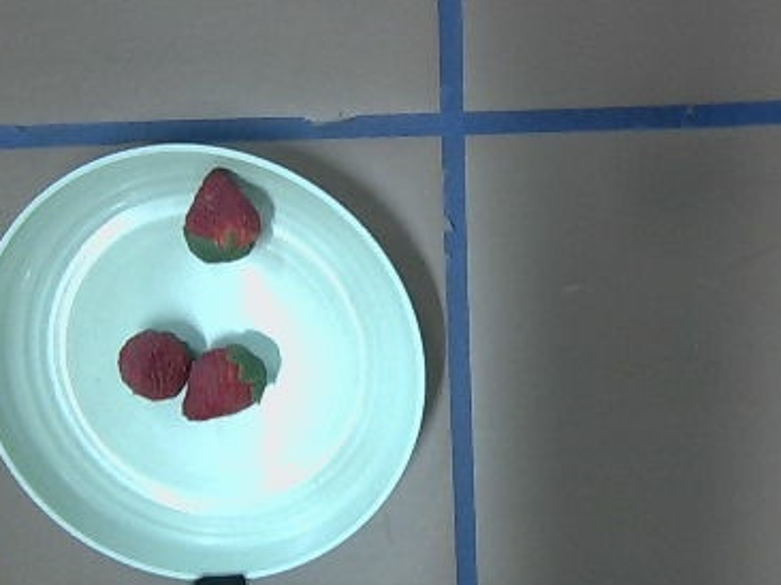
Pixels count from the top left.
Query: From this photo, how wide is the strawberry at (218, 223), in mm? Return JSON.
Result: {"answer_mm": 29}
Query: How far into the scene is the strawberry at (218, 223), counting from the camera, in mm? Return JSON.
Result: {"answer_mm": 405}
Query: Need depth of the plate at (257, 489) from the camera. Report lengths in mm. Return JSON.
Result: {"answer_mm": 461}
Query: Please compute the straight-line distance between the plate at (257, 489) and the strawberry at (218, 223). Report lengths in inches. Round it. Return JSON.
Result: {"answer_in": 5}
